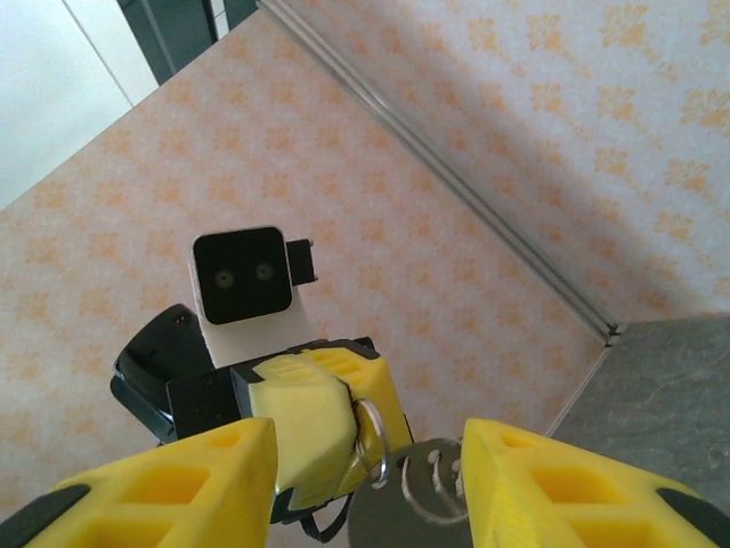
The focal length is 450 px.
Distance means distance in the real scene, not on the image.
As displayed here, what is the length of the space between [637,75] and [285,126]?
1.923ft

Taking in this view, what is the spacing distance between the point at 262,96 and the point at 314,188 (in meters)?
0.21

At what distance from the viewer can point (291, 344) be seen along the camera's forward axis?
220 mm

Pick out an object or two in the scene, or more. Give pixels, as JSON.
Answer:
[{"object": "keyring", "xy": [367, 427]}]

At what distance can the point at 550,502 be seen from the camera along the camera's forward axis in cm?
6.0

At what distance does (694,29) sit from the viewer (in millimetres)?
426

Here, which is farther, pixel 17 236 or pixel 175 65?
pixel 175 65

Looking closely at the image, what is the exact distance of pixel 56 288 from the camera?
73.6 cm

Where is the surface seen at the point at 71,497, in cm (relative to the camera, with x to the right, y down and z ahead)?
(-4.2, 3.2, 6.2)

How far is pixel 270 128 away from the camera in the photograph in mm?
847

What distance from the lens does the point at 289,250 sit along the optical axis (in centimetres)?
22.2

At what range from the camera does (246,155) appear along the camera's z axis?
0.83m

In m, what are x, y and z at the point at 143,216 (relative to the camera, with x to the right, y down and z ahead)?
(-0.398, -0.095, 0.779)

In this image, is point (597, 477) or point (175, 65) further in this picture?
point (175, 65)

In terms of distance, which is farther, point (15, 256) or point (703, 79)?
point (15, 256)

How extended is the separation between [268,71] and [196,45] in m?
2.54

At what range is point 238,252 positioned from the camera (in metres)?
0.21

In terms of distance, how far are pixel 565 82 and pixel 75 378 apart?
85.4cm
